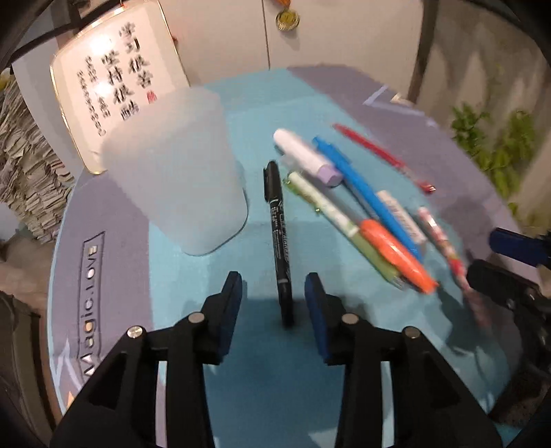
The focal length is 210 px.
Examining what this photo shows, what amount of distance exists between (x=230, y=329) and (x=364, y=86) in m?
0.396

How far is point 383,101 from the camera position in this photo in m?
0.259

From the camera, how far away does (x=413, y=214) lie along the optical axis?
153mm

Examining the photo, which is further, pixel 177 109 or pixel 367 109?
pixel 367 109

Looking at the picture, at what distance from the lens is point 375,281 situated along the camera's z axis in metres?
0.128

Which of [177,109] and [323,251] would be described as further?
[323,251]

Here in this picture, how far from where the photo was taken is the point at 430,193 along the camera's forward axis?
0.163m

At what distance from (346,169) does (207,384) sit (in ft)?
0.607

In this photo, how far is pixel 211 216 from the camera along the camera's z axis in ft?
0.407

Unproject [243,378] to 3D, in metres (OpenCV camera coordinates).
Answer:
(-0.020, 0.092, 0.101)

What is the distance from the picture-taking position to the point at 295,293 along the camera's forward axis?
129 mm

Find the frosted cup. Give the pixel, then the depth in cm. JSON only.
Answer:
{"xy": [175, 172], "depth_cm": 8.6}

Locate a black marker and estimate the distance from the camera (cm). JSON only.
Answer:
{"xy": [281, 237], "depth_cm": 14.0}

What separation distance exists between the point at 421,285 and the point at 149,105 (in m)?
0.207

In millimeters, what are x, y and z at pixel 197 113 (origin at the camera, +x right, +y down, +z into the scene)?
(-39, -55, 88)

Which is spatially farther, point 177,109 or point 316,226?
point 316,226

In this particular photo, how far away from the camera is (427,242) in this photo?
0.138 meters

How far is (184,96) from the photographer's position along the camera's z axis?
10.4cm

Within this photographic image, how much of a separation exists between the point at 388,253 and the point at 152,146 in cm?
13.9
